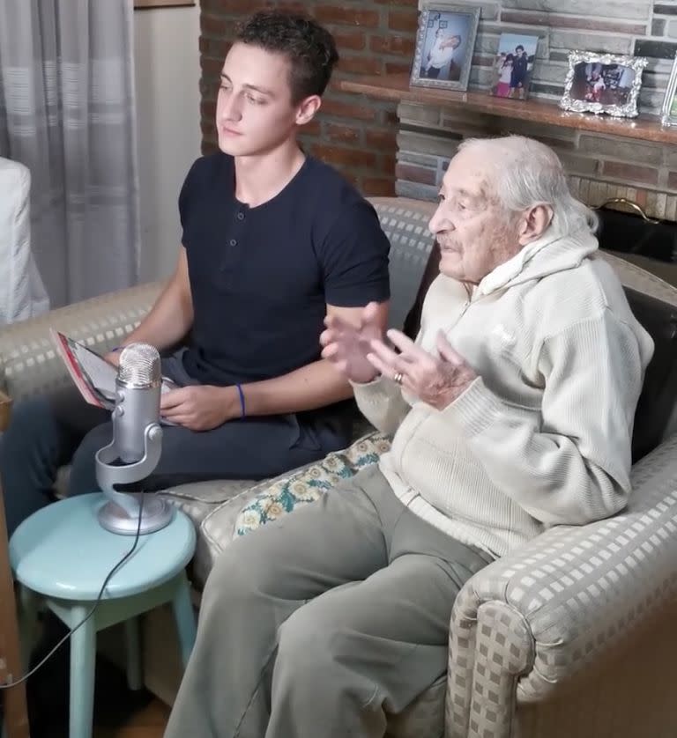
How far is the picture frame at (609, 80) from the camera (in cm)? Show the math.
Opposite edges: (565, 79), (640, 88)
Actual size across the line of sight ≈ 18.5 cm
Size in pixels = √((640 - 565)² + (88 - 79)²) = 76 px
Focal length ≈ 1020 px
Depth = focal length × actual size / size in pixels = 1020 × 18.5 / 76 = 248.3 cm
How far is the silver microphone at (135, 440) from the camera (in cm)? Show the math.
Opposite edges: (127, 345), (138, 534)
Actual size across the line of sight ≈ 29.6 cm
Size in pixels = √((138 - 127)² + (534 - 345)²) = 189 px
Depth = focal length × actual size / size in pixels = 1020 × 29.6 / 189 = 159.7 cm
